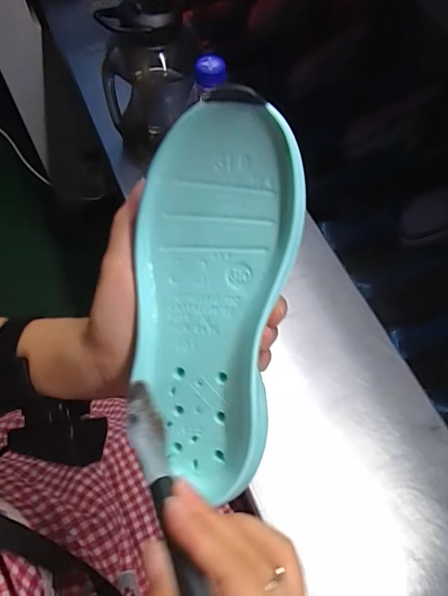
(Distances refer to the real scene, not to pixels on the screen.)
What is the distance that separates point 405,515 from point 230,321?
362 millimetres

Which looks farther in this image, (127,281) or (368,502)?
(368,502)

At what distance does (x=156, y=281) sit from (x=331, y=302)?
375 millimetres

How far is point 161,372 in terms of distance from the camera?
0.253 metres

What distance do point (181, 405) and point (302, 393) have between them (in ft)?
0.977

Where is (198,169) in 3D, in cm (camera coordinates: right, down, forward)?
(-1.3, -6.7, 23.2)

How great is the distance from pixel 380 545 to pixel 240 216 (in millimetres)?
398

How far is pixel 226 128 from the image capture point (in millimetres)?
219

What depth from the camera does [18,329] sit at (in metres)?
0.285

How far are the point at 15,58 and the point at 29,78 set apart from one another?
0.068 metres

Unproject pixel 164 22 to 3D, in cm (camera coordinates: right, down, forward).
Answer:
(-6.9, -32.2, 52.3)

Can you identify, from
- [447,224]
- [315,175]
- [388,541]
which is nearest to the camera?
[388,541]

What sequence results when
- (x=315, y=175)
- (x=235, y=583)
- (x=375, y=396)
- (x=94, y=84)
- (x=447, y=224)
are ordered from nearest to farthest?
1. (x=235, y=583)
2. (x=375, y=396)
3. (x=447, y=224)
4. (x=315, y=175)
5. (x=94, y=84)

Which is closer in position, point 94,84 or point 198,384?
point 198,384

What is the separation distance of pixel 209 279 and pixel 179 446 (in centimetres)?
9.8

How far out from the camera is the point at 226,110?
213mm

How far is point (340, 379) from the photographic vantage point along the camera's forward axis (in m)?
0.529

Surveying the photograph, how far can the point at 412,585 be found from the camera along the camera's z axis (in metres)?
0.438

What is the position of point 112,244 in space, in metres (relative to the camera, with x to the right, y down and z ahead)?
(-0.061, -0.029, 0.246)

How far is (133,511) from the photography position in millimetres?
458

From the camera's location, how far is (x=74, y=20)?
2.890 feet

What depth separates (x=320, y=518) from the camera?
47.4cm

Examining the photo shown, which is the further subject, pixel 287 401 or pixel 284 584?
pixel 287 401
